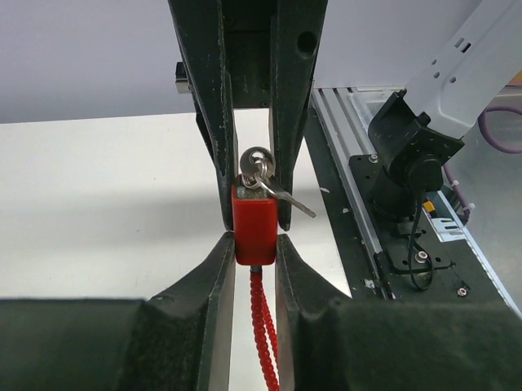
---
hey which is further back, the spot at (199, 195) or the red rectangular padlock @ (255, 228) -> The spot at (199, 195)
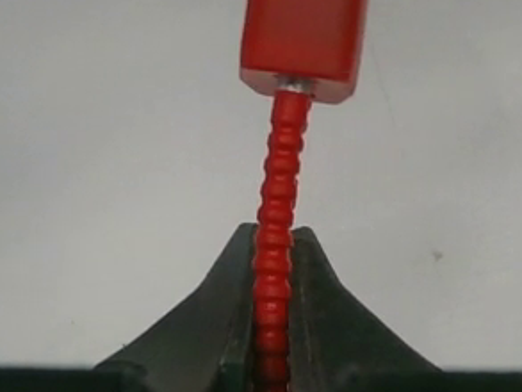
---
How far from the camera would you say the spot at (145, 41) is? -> 0.380 metres
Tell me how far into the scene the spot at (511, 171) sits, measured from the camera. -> 0.288 metres
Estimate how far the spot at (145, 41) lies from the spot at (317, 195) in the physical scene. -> 0.137 metres
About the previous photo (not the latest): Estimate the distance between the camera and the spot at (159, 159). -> 0.496 metres
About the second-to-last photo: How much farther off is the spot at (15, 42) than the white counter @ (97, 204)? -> 0.083 metres
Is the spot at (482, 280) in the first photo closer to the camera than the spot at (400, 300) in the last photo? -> No
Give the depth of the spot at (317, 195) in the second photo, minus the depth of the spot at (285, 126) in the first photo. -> 0.190 metres
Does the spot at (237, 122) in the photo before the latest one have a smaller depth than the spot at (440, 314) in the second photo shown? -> No
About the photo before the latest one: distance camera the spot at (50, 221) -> 0.415 metres
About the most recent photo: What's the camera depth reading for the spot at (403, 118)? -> 0.312 metres
